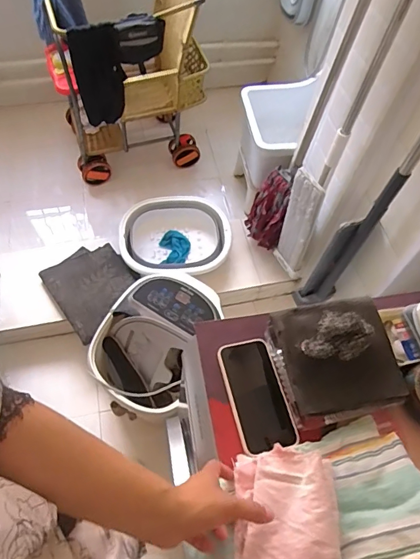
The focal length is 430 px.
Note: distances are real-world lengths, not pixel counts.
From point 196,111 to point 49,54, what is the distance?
0.807 metres

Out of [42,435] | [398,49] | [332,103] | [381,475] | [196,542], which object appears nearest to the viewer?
[42,435]

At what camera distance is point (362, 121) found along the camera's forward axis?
952 mm

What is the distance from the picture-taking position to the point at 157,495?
402mm

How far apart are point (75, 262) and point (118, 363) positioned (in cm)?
41.4

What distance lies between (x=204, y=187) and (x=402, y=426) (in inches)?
54.19

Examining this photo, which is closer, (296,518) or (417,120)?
(296,518)

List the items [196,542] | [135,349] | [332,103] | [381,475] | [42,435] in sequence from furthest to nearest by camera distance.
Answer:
[135,349] > [332,103] > [381,475] > [196,542] > [42,435]

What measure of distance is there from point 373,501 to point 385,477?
3.1 centimetres

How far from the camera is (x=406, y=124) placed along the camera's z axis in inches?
36.55

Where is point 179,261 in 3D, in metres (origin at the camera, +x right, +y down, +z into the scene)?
(-0.108, -0.066, 1.475)

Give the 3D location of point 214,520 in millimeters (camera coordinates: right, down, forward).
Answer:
(3, 227, 426)

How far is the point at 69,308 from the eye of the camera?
53.54 inches

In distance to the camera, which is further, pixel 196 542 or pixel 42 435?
pixel 196 542

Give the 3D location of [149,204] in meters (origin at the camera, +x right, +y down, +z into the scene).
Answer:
(-0.212, -0.263, 1.474)

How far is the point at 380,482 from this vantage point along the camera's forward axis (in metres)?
0.512

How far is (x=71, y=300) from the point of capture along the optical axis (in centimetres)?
135.9

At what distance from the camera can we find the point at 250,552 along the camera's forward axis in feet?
1.534

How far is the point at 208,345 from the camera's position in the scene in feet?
2.063

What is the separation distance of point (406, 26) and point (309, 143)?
1.365 ft

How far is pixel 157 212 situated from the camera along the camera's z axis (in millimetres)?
1487

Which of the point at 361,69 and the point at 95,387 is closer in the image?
the point at 361,69

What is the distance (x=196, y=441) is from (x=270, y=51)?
5.278ft
